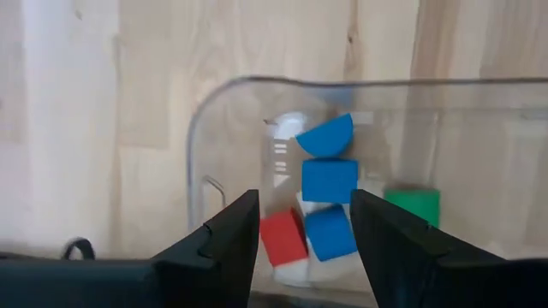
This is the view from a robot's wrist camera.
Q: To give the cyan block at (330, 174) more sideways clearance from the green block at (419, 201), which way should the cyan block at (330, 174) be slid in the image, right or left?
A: Left.
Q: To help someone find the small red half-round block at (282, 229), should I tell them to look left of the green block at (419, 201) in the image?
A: Yes.
